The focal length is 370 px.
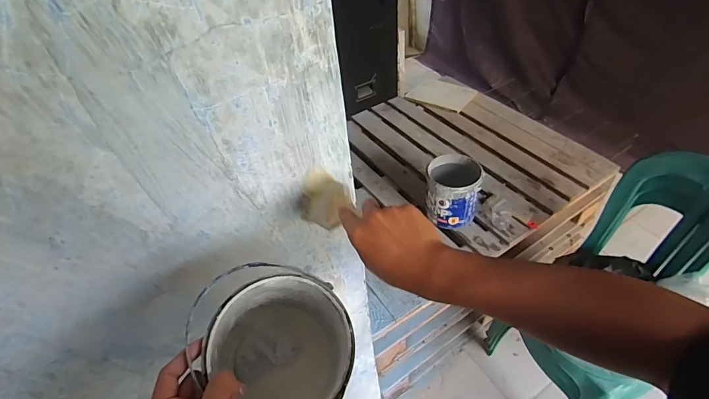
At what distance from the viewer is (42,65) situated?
1.050 feet

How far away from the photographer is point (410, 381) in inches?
57.44

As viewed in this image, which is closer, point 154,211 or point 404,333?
point 154,211

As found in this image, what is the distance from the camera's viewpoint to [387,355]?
120.8cm

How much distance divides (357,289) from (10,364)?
550mm

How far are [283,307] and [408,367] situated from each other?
3.229ft

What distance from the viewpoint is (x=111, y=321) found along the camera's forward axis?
51.2 centimetres

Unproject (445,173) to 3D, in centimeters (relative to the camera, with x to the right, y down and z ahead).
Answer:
(30.6, -8.9, 123.3)

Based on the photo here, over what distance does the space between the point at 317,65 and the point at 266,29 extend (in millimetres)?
74

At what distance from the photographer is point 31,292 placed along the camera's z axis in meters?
0.43

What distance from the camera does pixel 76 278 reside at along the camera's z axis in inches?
17.93

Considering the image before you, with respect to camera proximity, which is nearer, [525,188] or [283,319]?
[283,319]

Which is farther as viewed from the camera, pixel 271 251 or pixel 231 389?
pixel 271 251

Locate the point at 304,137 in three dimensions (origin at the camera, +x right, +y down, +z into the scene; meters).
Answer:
(-0.067, -0.083, 0.497)

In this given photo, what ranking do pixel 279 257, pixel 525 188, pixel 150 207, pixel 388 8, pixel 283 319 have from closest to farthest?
pixel 150 207 < pixel 283 319 < pixel 279 257 < pixel 525 188 < pixel 388 8

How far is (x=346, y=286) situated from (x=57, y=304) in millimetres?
469

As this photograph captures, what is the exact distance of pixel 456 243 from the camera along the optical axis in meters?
1.27

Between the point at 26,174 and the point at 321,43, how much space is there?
324 mm

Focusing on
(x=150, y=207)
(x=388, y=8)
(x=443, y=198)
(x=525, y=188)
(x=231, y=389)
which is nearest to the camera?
(x=231, y=389)

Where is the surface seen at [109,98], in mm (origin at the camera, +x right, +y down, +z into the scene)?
(-234, -96, 361)

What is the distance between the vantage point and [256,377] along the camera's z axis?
0.52 metres

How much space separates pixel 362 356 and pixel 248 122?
80.4 cm

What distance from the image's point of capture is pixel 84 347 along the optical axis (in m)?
0.51
